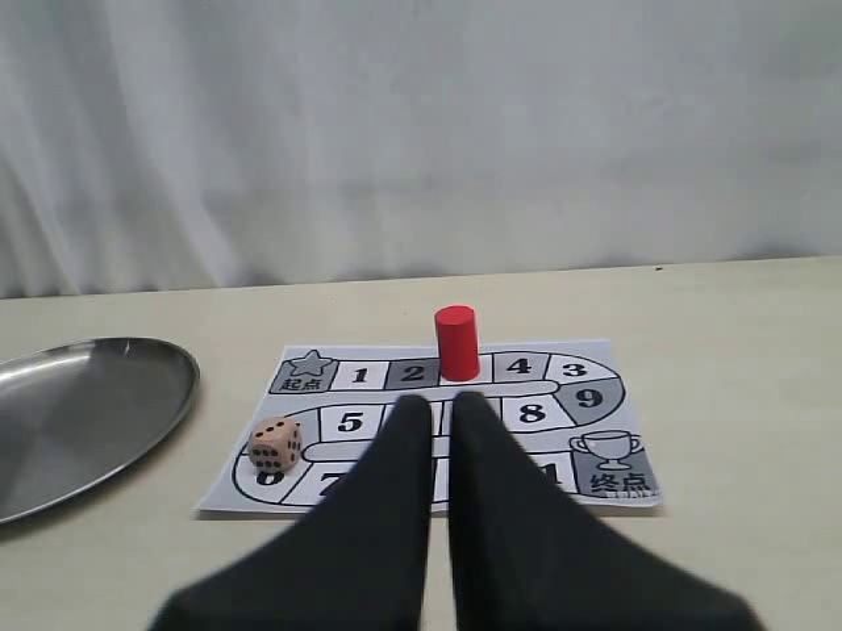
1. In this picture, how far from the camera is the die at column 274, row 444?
About 0.448m
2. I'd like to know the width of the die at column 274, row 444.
About 0.038m
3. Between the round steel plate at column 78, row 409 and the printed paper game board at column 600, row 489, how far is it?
About 0.440m
